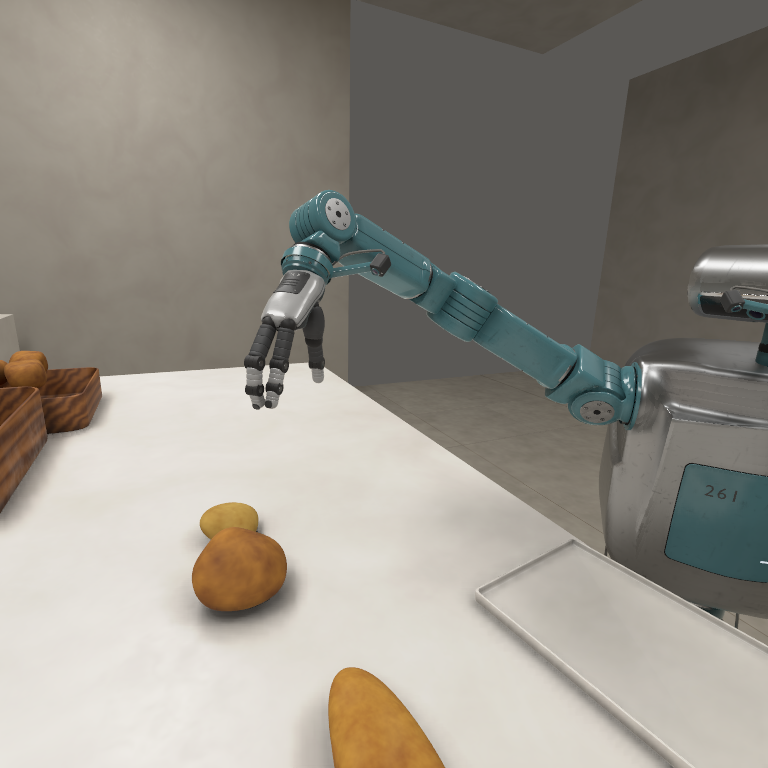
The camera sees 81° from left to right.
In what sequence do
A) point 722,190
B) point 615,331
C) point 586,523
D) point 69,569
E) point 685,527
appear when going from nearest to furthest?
point 69,569 → point 685,527 → point 586,523 → point 722,190 → point 615,331

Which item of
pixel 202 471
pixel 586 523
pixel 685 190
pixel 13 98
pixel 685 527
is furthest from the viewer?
pixel 685 190

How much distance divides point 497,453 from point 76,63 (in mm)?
4044

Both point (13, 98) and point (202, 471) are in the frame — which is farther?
point (13, 98)

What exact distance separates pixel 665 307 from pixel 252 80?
16.843 feet

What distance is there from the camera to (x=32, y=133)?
309.4 centimetres

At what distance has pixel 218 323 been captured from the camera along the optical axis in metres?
3.904

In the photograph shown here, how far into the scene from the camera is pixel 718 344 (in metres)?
0.796

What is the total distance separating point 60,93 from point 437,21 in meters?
3.478

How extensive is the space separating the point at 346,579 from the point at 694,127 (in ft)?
21.274

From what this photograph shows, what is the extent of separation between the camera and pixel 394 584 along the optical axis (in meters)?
0.677

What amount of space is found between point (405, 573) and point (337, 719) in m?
0.292

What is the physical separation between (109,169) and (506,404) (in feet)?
12.952

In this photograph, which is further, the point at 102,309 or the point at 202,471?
the point at 102,309

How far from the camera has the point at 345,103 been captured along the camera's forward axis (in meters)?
3.910

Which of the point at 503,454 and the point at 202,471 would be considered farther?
the point at 503,454

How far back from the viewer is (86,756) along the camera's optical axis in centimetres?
43.2

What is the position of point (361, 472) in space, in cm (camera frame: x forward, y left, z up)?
(103.8, 5.2, -20.4)

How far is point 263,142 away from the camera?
3.712 metres

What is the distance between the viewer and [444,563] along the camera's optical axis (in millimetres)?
728

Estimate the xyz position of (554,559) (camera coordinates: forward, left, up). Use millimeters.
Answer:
(733, -278, -286)

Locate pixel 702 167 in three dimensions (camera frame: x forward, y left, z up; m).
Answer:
(5.033, -3.561, 2.420)

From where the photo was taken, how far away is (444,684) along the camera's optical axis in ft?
1.697
